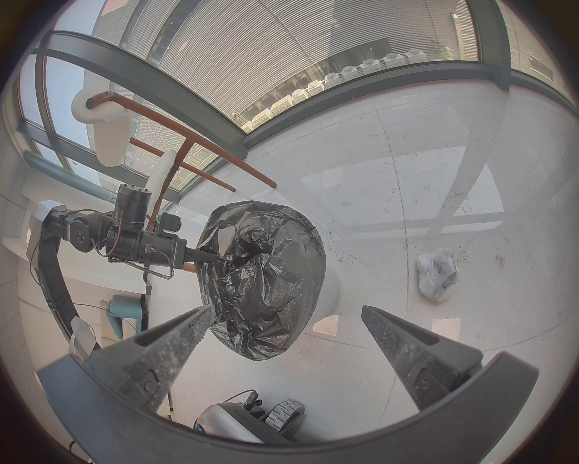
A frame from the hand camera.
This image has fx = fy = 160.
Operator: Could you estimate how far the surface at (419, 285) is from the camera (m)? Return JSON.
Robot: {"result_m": 0.273}
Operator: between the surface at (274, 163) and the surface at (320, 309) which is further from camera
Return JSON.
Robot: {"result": "surface at (274, 163)"}
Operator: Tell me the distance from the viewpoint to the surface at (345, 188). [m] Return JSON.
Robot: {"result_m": 0.469}
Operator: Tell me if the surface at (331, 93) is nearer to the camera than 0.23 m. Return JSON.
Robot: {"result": false}
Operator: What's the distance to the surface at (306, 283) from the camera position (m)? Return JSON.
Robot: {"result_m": 0.211}
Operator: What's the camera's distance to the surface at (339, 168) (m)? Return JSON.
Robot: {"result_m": 0.502}
